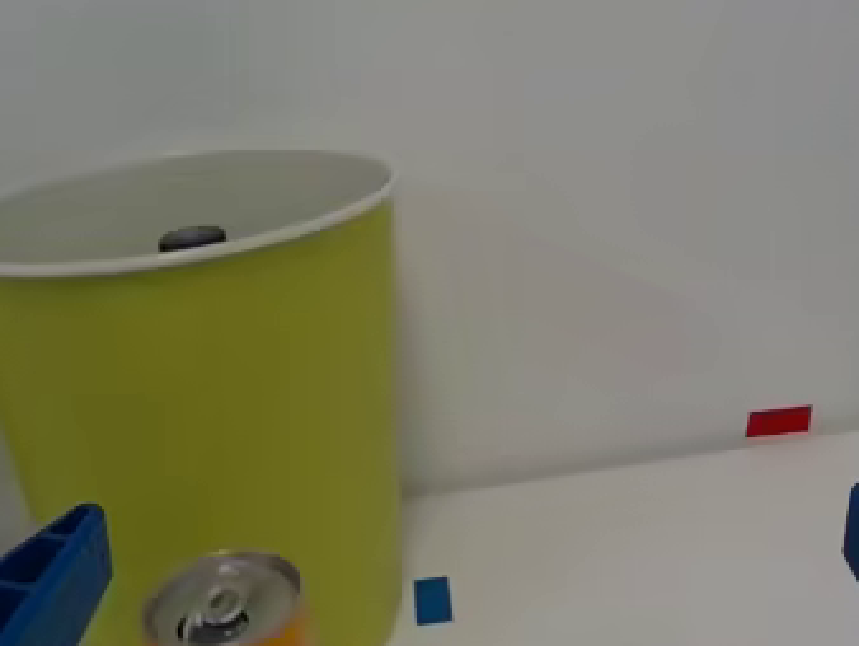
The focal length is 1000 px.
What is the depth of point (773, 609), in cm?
49.2
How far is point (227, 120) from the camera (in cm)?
52.8
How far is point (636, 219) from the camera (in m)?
0.59
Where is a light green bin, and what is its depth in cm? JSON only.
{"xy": [176, 433], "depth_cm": 38.6}
